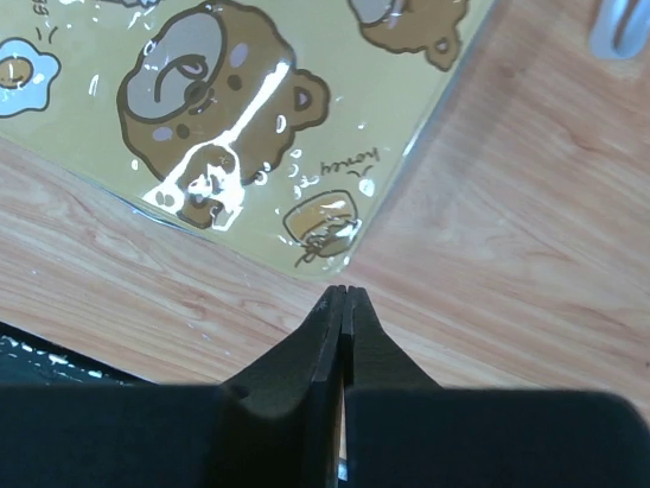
Prompt: depth from camera for the tin near (225, 70)
Response: Around 0.205 m.

Prompt: What is the true 3D distance from the spot at pixel (170, 378) to the tin near (225, 70)?
Response: Around 0.201 m.

Prompt: Quick one: the spot at pixel (170, 378) or the spot at pixel (216, 99), which is farther out from the camera?
Response: The spot at pixel (170, 378).

Prompt: Can you tell how far the spot at pixel (367, 304) is from the camera?
Response: Around 0.131 m.

Prompt: Tell me how far into the scene the spot at pixel (254, 347) sits, measured from the camera.
Response: Around 0.318 m.

Prompt: How far away from the viewer does the spot at pixel (247, 164) sit?
Response: Around 0.214 m.

Prompt: In this picture, how far from the camera is the spot at pixel (146, 310)?
Response: Around 0.310 m.

